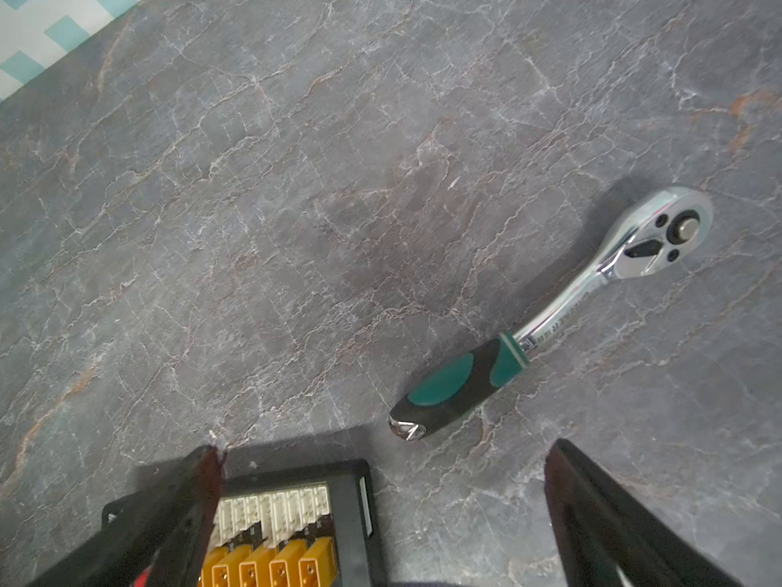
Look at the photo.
> Before grasping the ratchet wrench at <551, 325>, what lateral and vertical alignment move is needed? Give it in centimeters. Leave out the unit. Count right and down as positive.
+7.1, -1.3
> What is the depth value of the black connector board at <292, 524>? Give it in centimeters. Leave out the unit.
14.6
> Please estimate how far the ratchet wrench at <551, 325> lies ahead of the gripper tips along its pointing axis. Give it in centimeters. Leave out the unit.
5.3
